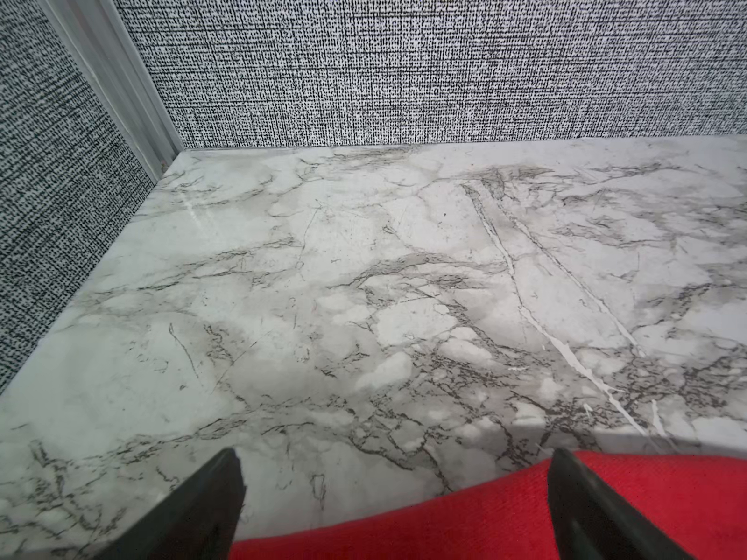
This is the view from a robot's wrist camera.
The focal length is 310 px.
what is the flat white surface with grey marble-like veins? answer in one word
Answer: tabletop
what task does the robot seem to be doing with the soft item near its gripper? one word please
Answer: folding
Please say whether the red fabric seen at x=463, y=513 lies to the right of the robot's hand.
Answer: yep
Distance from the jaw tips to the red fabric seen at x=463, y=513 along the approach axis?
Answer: approx. 1.4cm
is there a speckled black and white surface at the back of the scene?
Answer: yes, there's a speckled black and white surface behind the marble-patterned one.
